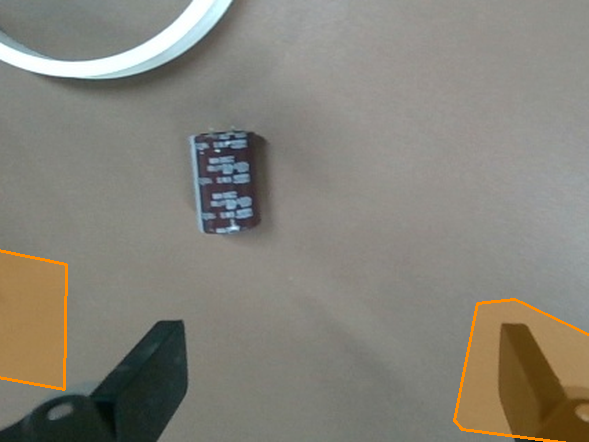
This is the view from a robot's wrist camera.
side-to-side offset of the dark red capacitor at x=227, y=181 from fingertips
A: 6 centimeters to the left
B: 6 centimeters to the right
A: 6 centimeters to the left
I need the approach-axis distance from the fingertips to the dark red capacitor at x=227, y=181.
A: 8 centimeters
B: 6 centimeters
A: 8 centimeters
